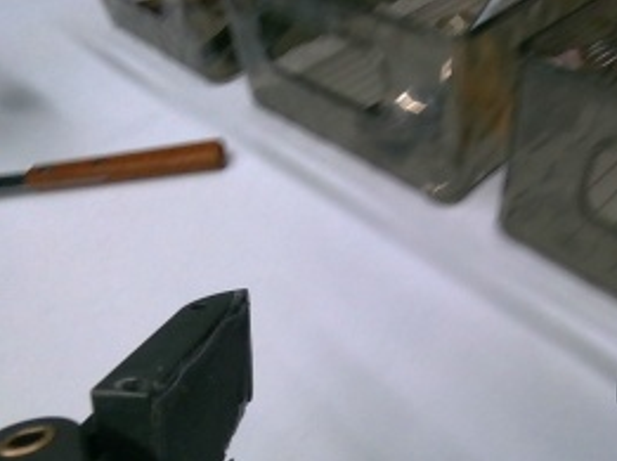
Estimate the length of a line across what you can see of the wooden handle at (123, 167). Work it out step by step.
Actual size ≈ 9.9 cm
Endpoints: (24, 181), (223, 153)
Size in pixels = √((223 − 24)² + (181 − 153)²) = 201 px
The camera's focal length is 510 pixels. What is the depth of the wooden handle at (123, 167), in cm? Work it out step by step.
Distance = focal length × actual size ÷ size in pixels = 510 × 9.9 ÷ 201 = 25.1 cm
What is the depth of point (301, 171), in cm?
25.0
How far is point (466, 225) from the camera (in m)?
0.219
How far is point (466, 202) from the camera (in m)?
0.228
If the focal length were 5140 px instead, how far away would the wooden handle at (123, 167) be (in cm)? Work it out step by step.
Distance = focal length × actual size ÷ size in pixels = 5140 × 9.9 ÷ 201 = 253.2 cm
